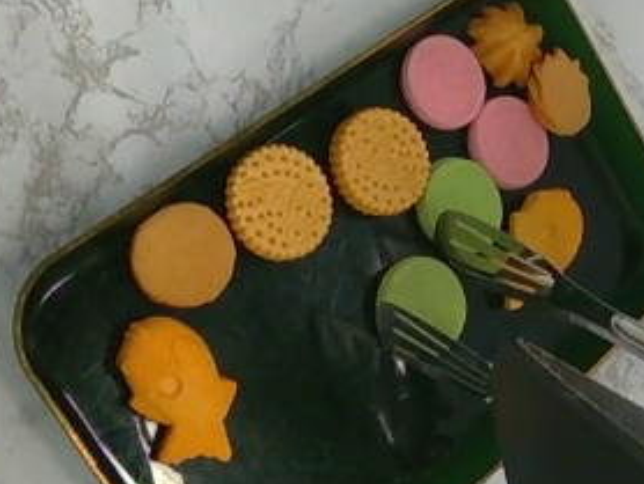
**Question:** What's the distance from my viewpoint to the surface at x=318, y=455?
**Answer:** 380 millimetres

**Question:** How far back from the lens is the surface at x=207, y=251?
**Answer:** 357 millimetres

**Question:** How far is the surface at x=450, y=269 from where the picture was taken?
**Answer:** 418 millimetres

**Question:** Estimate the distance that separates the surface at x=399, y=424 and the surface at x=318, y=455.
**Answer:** 42 millimetres

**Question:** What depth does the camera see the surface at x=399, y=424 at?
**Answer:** 401 millimetres

